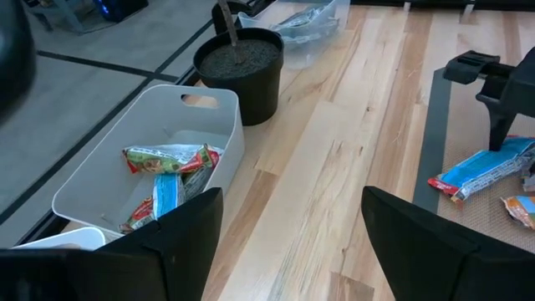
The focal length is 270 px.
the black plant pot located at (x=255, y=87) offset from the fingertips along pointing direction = 10.1in.
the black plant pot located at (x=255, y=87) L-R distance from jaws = Left: 1.1in.
